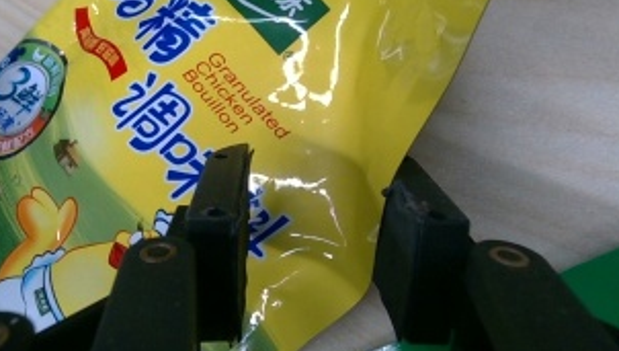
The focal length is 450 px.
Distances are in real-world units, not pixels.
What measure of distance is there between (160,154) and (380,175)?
6.1cm

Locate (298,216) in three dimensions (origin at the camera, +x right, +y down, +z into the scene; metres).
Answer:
(-0.002, 0.008, 0.091)

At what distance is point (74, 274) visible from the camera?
116 mm

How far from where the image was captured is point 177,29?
4.76 inches

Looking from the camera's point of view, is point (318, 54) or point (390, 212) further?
point (318, 54)

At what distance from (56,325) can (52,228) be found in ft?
0.225

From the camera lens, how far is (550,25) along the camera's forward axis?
11.3 centimetres

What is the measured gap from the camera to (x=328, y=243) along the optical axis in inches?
3.53

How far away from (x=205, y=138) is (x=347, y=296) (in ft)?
0.178

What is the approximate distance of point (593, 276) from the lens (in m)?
0.098

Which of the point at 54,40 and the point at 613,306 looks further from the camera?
the point at 54,40

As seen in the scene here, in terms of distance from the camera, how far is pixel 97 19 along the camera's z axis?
13.3cm

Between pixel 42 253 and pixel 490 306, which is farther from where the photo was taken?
pixel 42 253

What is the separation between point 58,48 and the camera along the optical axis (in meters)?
0.135

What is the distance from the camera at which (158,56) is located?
121 millimetres

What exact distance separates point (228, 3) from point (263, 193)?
0.195ft

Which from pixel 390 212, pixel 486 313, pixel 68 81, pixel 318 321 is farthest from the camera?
pixel 68 81

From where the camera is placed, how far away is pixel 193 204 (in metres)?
0.074

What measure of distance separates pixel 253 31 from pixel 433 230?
0.074m

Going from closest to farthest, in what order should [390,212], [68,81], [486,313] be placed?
1. [486,313]
2. [390,212]
3. [68,81]

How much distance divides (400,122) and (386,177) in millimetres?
11

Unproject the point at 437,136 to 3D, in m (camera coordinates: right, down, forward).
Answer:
(0.032, -0.010, 0.116)

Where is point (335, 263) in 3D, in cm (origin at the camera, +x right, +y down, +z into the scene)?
(0.5, 1.7, 9.0)
